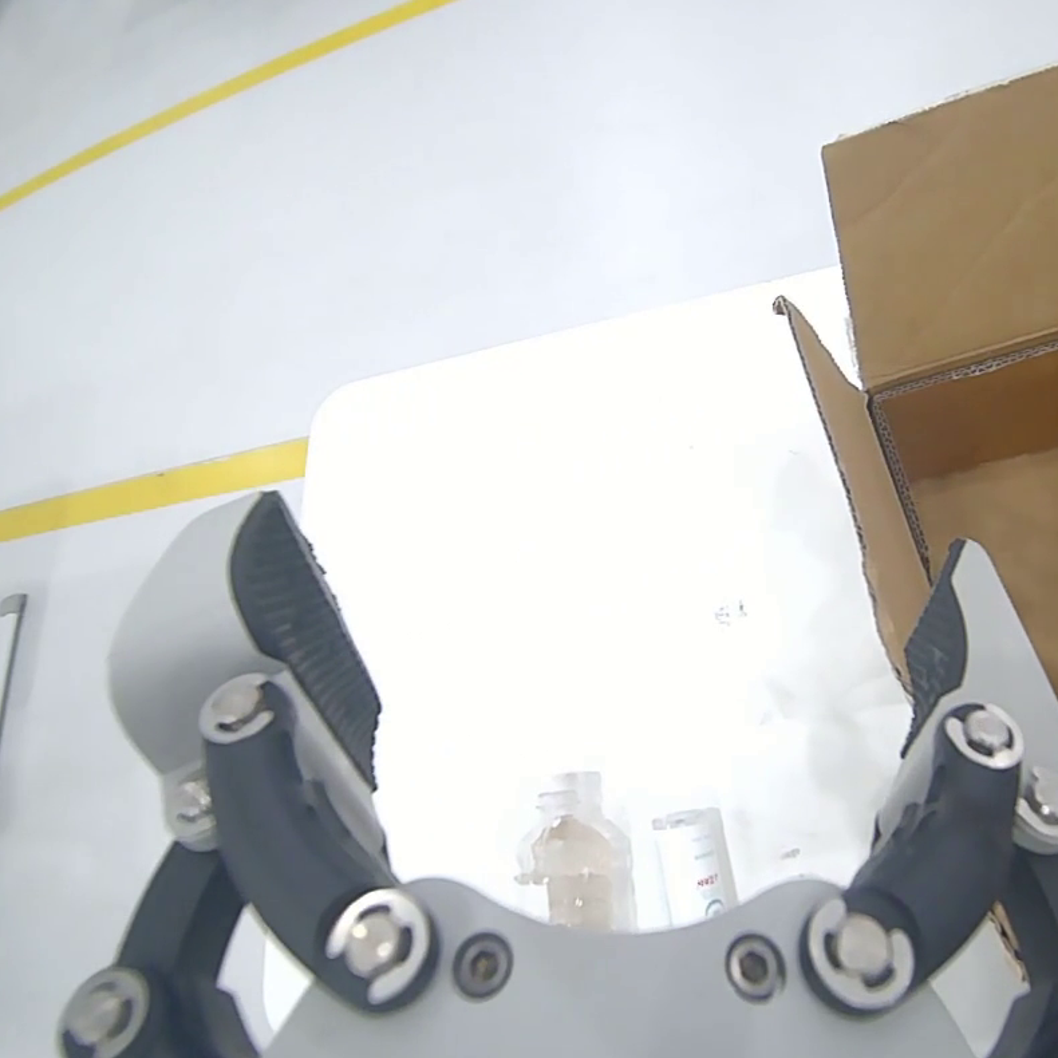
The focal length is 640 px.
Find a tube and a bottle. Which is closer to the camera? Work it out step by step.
Tube: at (695, 860), depth ≈ 40.8 cm
Bottle: at (581, 852), depth ≈ 46.3 cm
Compare the depths: 40.8 < 46.3
Answer: tube
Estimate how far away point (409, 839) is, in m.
0.503
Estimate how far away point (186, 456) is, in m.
1.559
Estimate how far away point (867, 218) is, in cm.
28.8
